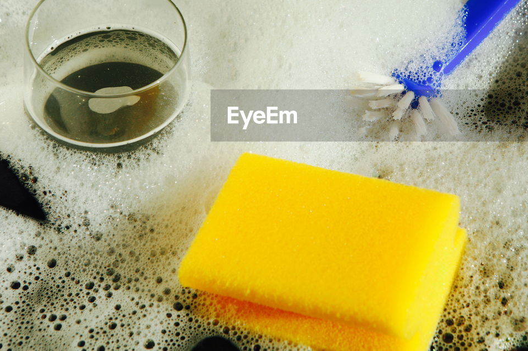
Determine the physical width of the yellow sponge at <327, 253>. Measure in m. No need to be exact.
Answer: Looks like 0.08 meters.
Which is further into the scene, the yellow sponge at <327, 253> or the clear glass tumbler?
Answer: I think the clear glass tumbler.
The yellow sponge at <327, 253>: how long? Measure in m. No need to be exact.
Answer: It's 0.11 meters long.
